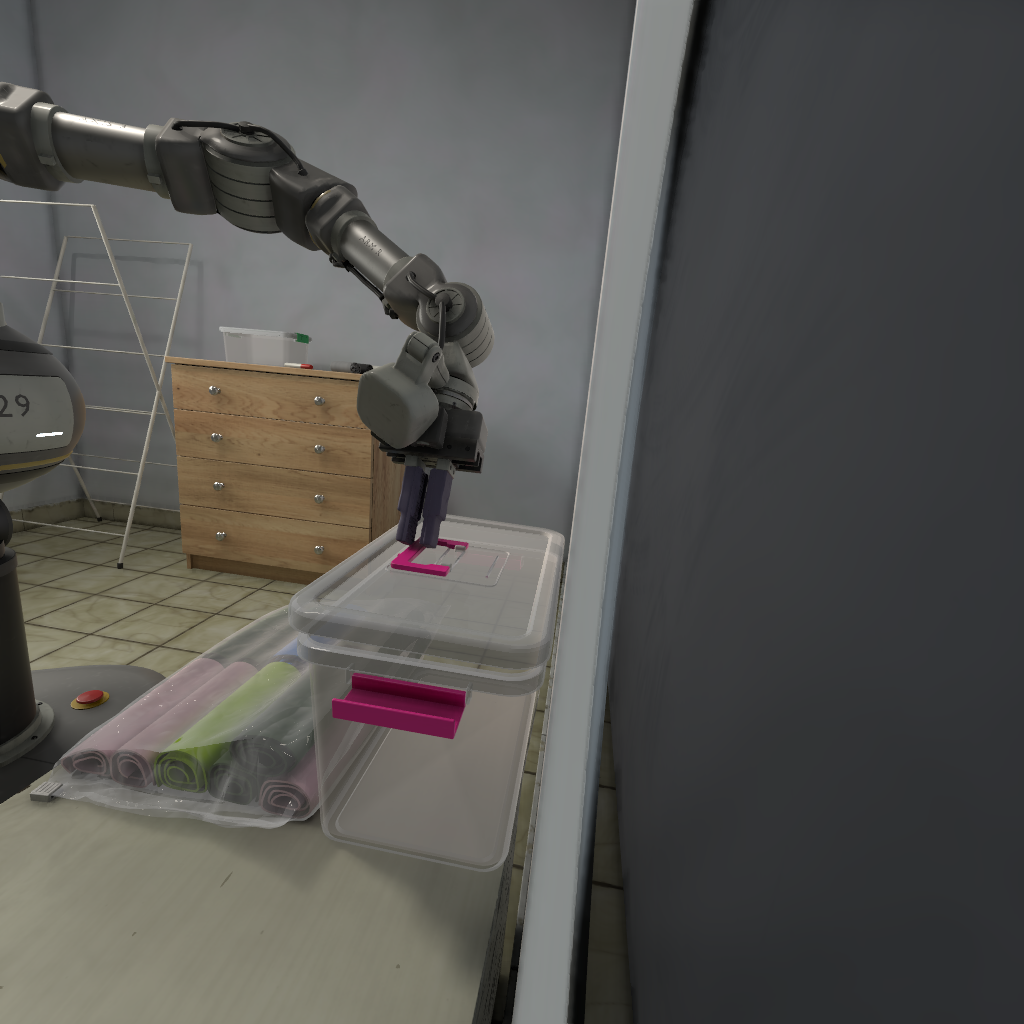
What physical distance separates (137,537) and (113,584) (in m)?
0.60

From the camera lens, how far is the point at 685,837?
538 millimetres

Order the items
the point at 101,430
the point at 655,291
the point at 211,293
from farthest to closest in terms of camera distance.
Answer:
1. the point at 101,430
2. the point at 211,293
3. the point at 655,291

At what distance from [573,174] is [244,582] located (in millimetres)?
2007

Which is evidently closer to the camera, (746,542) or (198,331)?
(746,542)

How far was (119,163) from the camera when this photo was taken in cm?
55.7

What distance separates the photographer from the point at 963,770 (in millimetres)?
194

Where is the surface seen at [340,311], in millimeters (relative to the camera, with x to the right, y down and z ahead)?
(-733, -857, 2134)

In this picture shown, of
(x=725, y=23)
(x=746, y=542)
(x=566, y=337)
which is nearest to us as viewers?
(x=746, y=542)

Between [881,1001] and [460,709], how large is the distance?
0.797 ft

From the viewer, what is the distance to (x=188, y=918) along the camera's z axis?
1.090 ft

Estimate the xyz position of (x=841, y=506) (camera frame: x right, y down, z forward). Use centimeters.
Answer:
(20.2, -0.3, 30.6)

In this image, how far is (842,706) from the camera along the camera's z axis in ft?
0.92

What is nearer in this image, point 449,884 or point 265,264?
point 449,884

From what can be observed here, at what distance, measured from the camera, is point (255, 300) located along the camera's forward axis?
7.143 feet

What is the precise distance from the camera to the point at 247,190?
0.57m

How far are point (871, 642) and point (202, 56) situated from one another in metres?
2.94

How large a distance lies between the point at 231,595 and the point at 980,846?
202.4 centimetres

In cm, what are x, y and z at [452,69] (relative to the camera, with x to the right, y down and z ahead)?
(-22.4, -166.6, 188.0)

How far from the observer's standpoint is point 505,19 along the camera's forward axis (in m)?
1.82

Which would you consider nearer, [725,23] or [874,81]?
[874,81]

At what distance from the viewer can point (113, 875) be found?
13.98 inches

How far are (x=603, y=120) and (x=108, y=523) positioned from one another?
2.85 m
